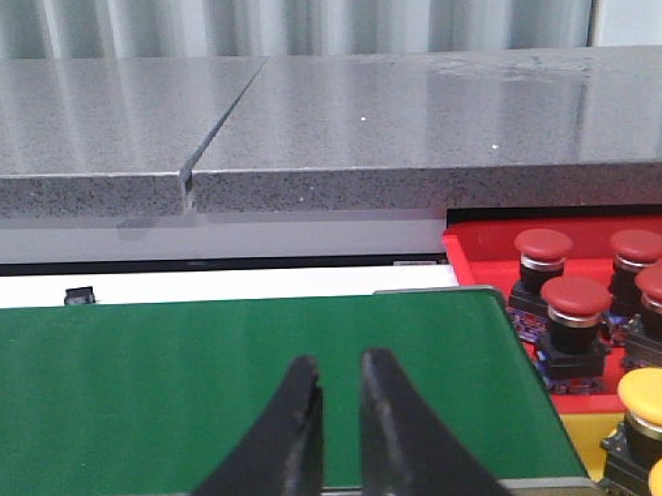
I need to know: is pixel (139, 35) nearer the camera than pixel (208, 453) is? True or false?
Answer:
false
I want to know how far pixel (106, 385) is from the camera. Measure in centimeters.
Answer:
32.0 cm
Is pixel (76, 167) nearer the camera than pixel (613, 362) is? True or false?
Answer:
false
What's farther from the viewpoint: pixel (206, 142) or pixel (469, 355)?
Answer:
pixel (206, 142)
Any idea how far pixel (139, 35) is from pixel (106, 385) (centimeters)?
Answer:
94.4 cm
